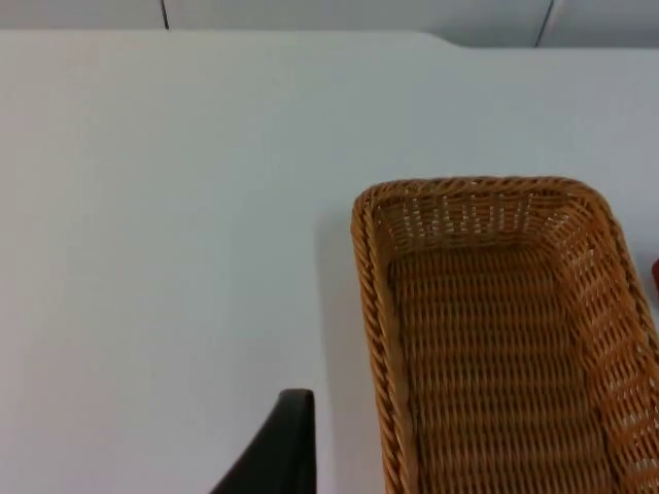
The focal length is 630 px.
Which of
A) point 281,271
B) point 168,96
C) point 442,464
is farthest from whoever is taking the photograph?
point 168,96

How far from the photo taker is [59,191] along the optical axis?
21.07 inches

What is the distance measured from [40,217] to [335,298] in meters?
0.25

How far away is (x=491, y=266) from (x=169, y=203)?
272 mm

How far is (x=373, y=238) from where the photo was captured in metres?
0.45

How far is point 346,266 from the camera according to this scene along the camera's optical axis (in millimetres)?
509

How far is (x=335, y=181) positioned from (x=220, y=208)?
0.10 metres

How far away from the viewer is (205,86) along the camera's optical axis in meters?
0.63

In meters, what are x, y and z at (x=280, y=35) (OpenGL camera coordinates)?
(-0.057, 0.239, -0.683)

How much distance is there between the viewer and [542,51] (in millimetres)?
697

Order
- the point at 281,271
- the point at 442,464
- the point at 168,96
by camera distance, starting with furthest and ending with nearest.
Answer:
the point at 168,96, the point at 281,271, the point at 442,464

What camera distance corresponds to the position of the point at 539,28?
673 millimetres

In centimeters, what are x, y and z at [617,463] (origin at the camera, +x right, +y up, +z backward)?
(18.6, -13.5, -41.7)

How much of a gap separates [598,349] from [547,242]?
102mm

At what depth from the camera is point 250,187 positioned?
55.3cm

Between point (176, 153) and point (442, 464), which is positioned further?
point (176, 153)

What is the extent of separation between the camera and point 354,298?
491mm

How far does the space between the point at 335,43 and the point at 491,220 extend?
0.30m

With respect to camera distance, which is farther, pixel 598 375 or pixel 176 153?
pixel 176 153

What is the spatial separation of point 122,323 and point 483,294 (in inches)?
10.71

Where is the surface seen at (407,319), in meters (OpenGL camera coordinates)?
(0.055, -0.046, -0.468)

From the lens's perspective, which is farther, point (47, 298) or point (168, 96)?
point (168, 96)

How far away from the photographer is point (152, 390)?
436mm
